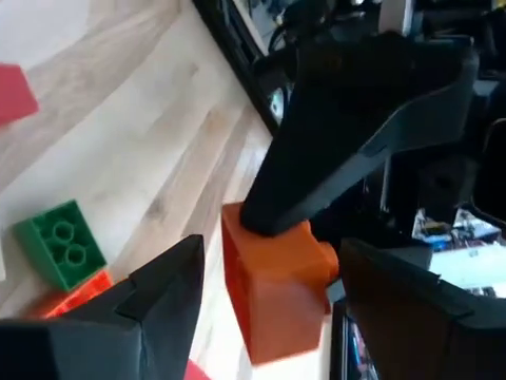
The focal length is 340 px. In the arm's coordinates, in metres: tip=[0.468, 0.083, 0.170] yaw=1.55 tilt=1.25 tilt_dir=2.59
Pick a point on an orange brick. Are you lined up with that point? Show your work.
Orange brick: pixel (279, 267)
Going straight down, the gripper lands at: (7, 320)
Offset right in the picture ≈ -0.020 m, after correcting for the viewing angle (in raw pixels, the point is right of the landing spot)
Offset up in the picture ≈ -0.014 m, after correcting for the viewing angle (in raw pixels, the point is above the landing spot)
Picture right, in the arm's axes = (cos(yaw), sin(yaw)) = (cos(1.55), sin(1.55)) = (0.021, 1.000)
Picture up, in the arm's axes = (-sin(yaw), cos(yaw)) = (-1.000, 0.021)
Move = offset right · picture right + offset up · picture up = -0.020 · (0.021, 1.000) + (-0.014) · (-1.000, 0.021) = (0.014, -0.020) m
New position = tip + move = (0.468, 0.083) + (0.014, -0.020) = (0.482, 0.063) m
Length of the move = √(0.014² + (-0.020)²) = 0.024 m
Lined up (within 0.02 m)? 0.024 ≥ 0.02, so no
